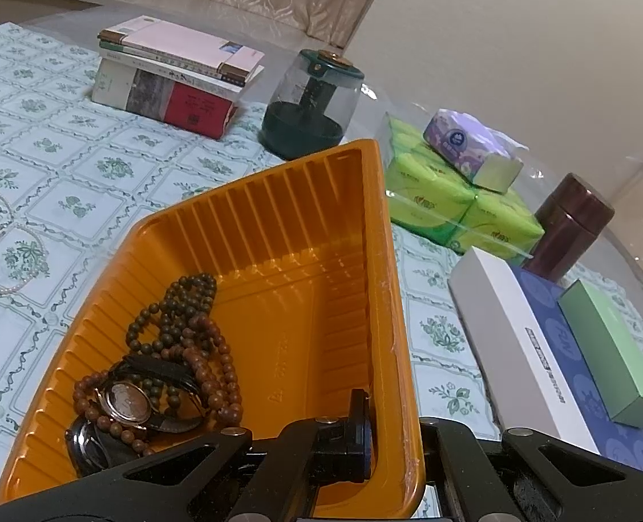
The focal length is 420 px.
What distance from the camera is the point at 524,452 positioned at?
0.070m

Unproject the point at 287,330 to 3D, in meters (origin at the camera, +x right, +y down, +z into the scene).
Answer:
(-0.021, 0.042, 0.261)

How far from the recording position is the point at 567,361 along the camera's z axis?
39.0 centimetres

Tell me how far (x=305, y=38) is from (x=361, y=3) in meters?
0.321

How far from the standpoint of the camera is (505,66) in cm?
125.3

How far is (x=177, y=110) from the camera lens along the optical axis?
55.7cm

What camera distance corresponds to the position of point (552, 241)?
24.63 inches

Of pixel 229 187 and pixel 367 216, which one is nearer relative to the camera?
pixel 367 216

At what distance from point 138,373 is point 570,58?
158.6 cm

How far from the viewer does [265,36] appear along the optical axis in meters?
1.470

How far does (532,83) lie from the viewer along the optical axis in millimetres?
1269

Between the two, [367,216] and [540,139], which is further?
[540,139]

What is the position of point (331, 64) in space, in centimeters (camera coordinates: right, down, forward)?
(0.8, -27.7, 55.4)

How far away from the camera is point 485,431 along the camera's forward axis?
33.6 centimetres

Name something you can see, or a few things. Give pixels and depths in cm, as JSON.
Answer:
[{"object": "long white-and-blue box", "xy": [522, 349], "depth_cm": 36.8}, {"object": "green box", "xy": [609, 356], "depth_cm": 38.0}, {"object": "brown flask", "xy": [568, 224], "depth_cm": 61.1}, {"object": "orange tray", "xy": [380, 246], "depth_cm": 16.4}, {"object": "wristwatch", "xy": [125, 399], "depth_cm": 21.1}]

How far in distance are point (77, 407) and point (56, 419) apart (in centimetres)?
1.5

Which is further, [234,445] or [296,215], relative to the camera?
[296,215]

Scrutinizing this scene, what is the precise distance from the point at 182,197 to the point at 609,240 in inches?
56.48
